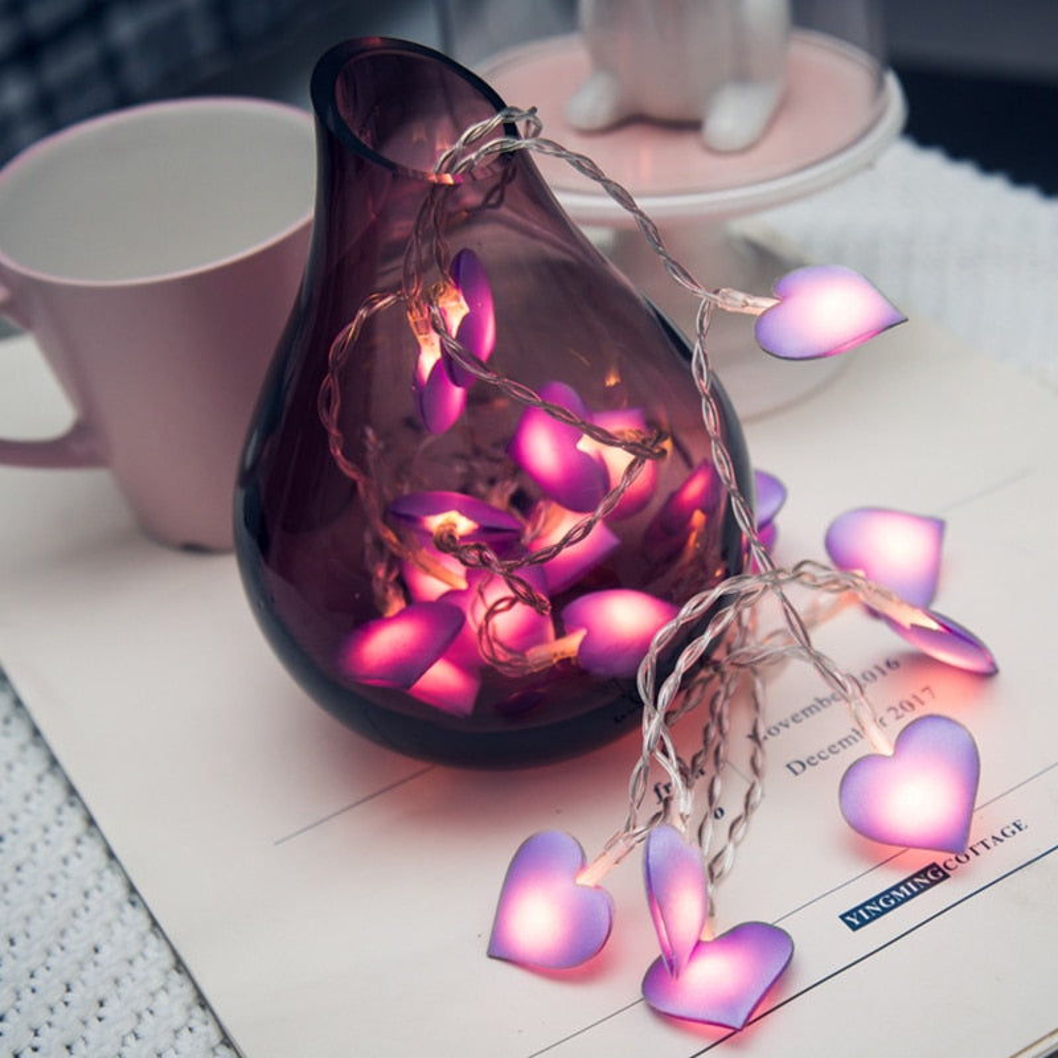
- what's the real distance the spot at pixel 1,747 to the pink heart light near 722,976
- 22.0 cm.
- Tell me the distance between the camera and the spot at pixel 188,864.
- 52.9 cm.
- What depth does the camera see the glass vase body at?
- 53.9 cm.
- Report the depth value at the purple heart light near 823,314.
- 45.6 cm.
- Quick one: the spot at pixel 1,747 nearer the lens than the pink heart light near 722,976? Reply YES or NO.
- NO.
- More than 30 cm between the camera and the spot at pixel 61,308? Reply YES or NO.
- YES.
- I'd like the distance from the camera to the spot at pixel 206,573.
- 62.4 cm.
